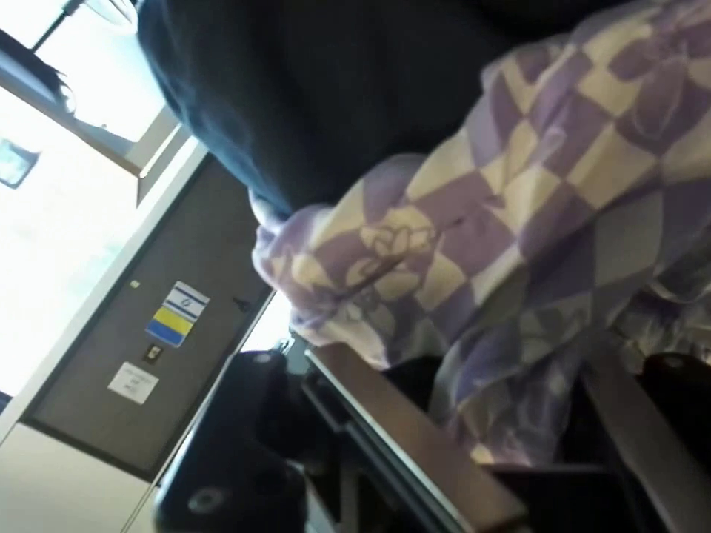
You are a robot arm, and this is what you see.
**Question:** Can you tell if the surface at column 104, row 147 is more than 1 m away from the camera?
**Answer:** Yes

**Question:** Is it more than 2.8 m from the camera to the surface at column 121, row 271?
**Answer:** Yes

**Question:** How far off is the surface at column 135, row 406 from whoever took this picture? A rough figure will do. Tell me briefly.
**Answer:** Estimated at 4.2 m.

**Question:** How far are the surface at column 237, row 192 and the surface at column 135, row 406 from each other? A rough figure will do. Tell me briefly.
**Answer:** The distance is about 1.9 m.

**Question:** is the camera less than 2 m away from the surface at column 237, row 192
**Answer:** No

